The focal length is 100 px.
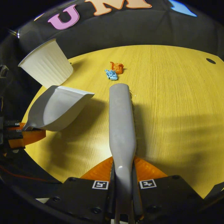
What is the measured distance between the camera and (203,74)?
22.8 cm

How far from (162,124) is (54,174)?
0.361 m

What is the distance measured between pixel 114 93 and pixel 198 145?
21.8 centimetres

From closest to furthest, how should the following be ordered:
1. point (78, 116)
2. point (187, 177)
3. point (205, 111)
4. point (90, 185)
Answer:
point (90, 185), point (187, 177), point (205, 111), point (78, 116)

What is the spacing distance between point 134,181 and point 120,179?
21 mm

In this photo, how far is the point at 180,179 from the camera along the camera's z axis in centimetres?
5.4

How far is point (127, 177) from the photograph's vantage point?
3.60 inches

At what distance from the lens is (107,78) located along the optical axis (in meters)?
0.339

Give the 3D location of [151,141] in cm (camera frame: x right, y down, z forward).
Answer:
(8.3, 7.3, 19.5)

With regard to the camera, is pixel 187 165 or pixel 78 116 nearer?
pixel 187 165

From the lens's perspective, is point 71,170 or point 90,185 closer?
point 90,185

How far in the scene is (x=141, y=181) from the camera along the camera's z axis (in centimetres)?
6.6

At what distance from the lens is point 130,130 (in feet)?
0.401

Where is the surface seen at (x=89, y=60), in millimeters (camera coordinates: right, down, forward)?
(-135, -326, 492)

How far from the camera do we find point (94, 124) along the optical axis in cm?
26.4

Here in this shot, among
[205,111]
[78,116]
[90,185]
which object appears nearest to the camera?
[90,185]

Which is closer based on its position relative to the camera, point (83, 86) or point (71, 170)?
point (71, 170)

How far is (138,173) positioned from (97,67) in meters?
0.459

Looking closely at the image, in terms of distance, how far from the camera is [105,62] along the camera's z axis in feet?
1.375

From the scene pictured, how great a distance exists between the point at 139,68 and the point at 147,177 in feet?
1.199

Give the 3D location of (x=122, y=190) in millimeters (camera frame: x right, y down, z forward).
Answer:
(9, 102, 82)

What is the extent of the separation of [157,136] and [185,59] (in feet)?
1.321

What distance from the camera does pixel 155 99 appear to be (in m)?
0.243
